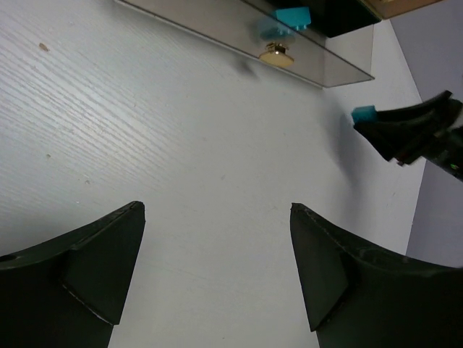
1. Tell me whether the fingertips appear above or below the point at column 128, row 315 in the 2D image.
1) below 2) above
2
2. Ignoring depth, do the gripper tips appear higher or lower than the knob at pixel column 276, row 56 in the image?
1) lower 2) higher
1
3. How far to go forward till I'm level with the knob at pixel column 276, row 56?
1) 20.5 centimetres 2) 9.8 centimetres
1
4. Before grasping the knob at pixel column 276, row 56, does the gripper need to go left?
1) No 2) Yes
1
